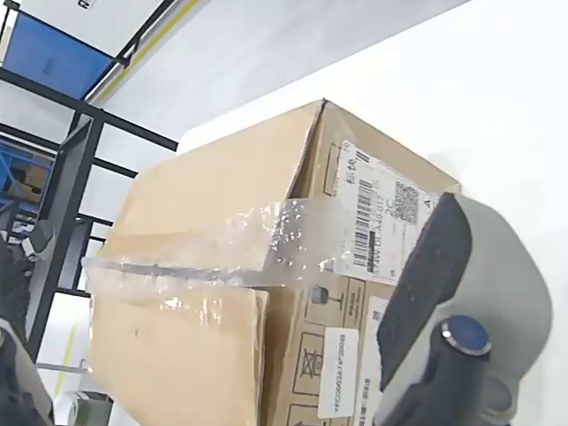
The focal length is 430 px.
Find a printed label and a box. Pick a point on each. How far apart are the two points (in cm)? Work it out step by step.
Printed label: pixel (339, 343), depth ≈ 23.3 cm
Box: pixel (246, 271), depth ≈ 26.0 cm
Gap across the image ≈ 6.0 cm
Depth gap = 26.0 − 23.3 = 2.7 cm
Total distance = √(gap across the image² + depth gap²) = √(6.0² + 2.7²) = 6.6 cm
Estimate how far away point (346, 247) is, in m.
0.244
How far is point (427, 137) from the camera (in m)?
0.387
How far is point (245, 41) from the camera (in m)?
2.202
